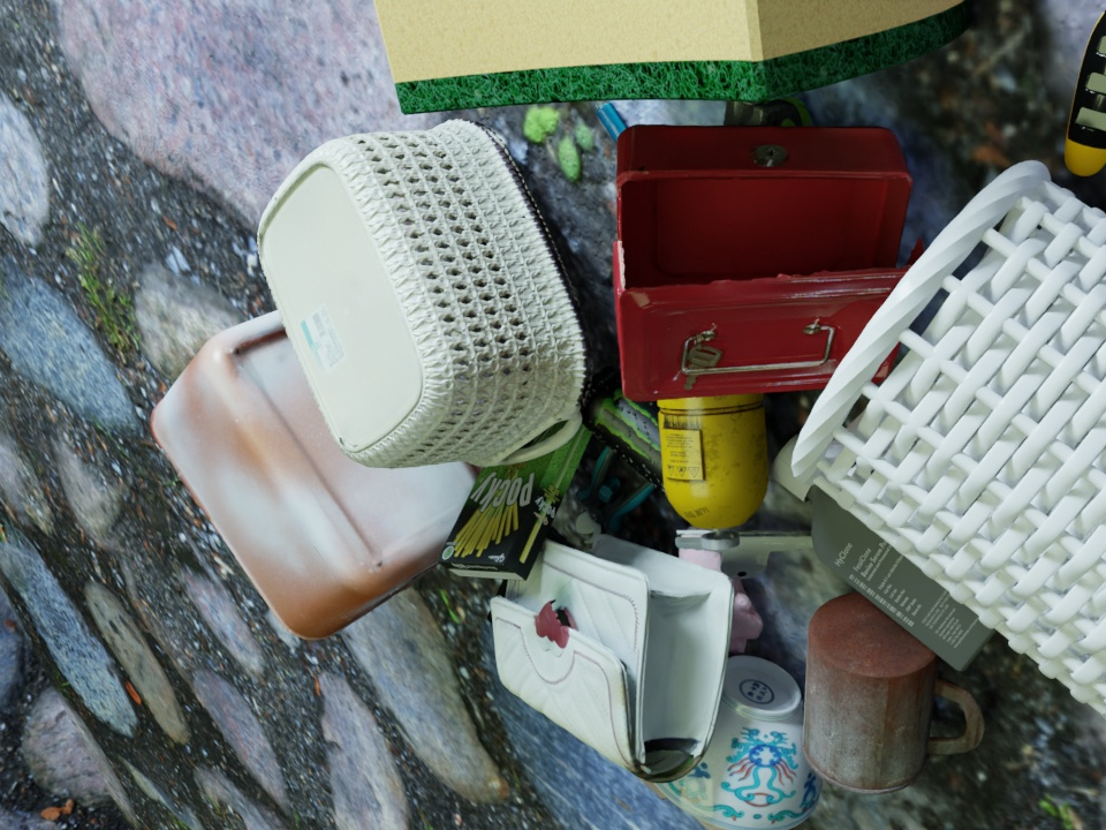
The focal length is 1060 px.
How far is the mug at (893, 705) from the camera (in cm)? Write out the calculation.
Edges: (859, 593), (859, 792)
Physical size: about 13.4 cm
Apparent size = 792 - 593 = 199 px
Distance = focal length * physical size / apparent size = 1060 * 13.4 / 199 = 71.4 cm
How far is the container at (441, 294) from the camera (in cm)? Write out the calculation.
Edges: (360, 133), (487, 466)
Physical size: about 25.1 cm
Apparent size = sqrt((487 - 360)^2 + (466 - 133)^2) = 356 px
Distance = focal length * physical size / apparent size = 1060 * 25.1 / 356 = 74.7 cm
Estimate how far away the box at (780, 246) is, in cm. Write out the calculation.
Edges: (612, 269), (906, 269)
Physical size: about 15.9 cm
Apparent size = 906 - 612 = 294 px
Distance = focal length * physical size / apparent size = 1060 * 15.9 / 294 = 57.3 cm
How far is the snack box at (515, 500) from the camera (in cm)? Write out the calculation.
Edges: (580, 421), (508, 579)
Physical size: about 13.3 cm
Apparent size = sqrt((580 - 508)^2 + (579 - 421)^2) = 174 px
Distance = focal length * physical size / apparent size = 1060 * 13.3 / 174 = 81.0 cm
